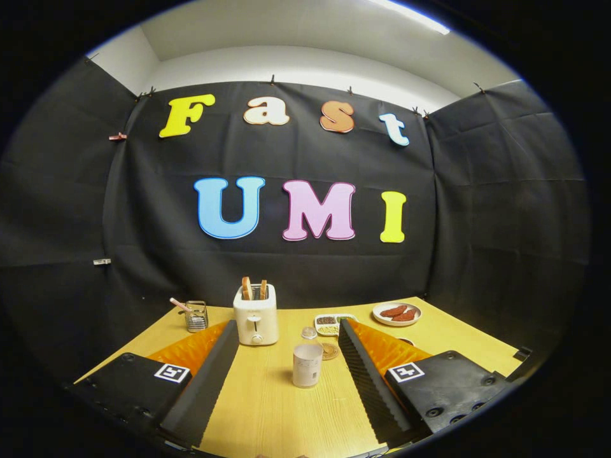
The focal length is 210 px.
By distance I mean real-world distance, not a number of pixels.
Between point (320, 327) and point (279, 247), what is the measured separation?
0.426 metres

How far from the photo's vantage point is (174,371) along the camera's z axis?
0.055 m

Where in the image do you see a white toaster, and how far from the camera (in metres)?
(256, 315), 0.499 metres

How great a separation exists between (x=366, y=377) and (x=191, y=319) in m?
0.665

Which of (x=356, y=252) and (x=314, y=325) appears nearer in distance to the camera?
(x=314, y=325)

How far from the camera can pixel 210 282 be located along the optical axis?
81.8cm

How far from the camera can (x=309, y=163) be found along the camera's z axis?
0.926 m

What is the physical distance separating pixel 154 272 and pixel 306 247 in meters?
0.719

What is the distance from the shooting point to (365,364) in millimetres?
77

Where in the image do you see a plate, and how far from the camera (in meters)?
(396,313), 0.677 meters

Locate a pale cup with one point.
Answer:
(307, 365)

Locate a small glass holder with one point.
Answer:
(196,315)

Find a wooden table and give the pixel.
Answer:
(275, 407)

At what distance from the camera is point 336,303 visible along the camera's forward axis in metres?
0.957

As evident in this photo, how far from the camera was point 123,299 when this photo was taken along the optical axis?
66.3cm

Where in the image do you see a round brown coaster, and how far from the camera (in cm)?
(329, 350), 48.6 cm

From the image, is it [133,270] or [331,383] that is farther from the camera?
[133,270]

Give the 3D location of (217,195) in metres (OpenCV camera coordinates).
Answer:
(-0.376, -0.169, 0.830)

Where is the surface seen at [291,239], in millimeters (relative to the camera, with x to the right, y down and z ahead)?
(-60, 52, 908)

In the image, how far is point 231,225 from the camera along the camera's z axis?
84.8 centimetres

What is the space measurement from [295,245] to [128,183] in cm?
88.3

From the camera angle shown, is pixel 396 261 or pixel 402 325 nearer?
pixel 402 325

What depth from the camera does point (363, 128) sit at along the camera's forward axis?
99.7cm
